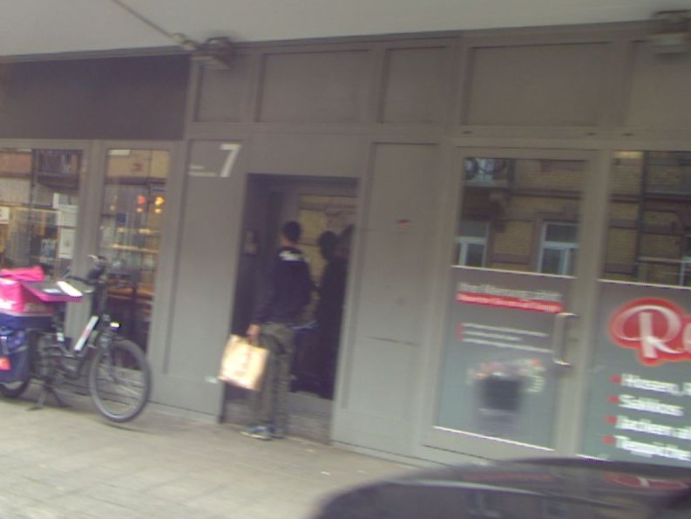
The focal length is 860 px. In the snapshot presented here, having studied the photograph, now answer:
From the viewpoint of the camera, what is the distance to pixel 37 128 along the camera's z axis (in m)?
8.76

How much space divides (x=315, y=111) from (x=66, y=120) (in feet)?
9.06

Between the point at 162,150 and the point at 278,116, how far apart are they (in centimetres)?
127

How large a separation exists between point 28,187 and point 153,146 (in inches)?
314

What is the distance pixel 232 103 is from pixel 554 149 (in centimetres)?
290

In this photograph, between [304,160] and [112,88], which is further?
[112,88]

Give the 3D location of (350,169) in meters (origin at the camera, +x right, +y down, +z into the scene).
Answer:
(0.03, -0.73, 7.48)

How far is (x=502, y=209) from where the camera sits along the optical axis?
33.2 feet

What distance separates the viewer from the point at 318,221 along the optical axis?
976cm

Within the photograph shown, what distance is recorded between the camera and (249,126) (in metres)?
7.87

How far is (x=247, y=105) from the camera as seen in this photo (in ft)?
25.8

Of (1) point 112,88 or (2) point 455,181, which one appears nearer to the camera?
(2) point 455,181

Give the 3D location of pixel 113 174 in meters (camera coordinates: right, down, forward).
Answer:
(-2.33, -0.83, 8.45)

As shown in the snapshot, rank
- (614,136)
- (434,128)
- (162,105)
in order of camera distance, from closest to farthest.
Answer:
(614,136) < (434,128) < (162,105)

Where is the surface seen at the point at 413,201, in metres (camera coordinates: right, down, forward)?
(0.53, -0.46, 7.27)

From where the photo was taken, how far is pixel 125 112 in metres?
8.39

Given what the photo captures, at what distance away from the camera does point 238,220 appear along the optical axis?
7825 millimetres

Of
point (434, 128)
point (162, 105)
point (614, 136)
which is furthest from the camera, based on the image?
point (162, 105)

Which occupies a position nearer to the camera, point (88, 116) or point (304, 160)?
point (304, 160)

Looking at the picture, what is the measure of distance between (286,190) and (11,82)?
337 centimetres

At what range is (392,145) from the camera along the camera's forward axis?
734 cm

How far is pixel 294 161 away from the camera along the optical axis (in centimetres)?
766

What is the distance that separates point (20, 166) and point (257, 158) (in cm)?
871
